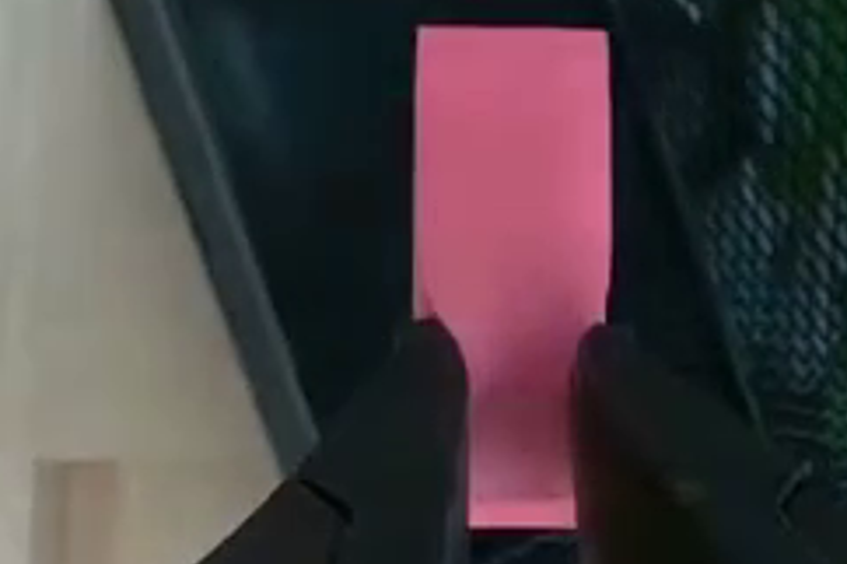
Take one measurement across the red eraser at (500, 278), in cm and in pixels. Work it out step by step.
True size ≈ 1.7 cm
Edges: (414, 278), (607, 278)
Size in the image = 607 - 414 = 193 px
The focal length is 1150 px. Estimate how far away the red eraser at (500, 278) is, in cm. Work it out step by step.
Distance = focal length · true size / size in the image = 1150 · 1.7 / 193 = 10.1 cm
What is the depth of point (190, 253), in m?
0.158
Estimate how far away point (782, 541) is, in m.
0.068
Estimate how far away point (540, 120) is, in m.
0.101
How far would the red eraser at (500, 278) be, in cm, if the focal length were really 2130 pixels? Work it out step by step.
Distance = focal length · true size / size in the image = 2130 · 1.7 / 193 = 18.8 cm
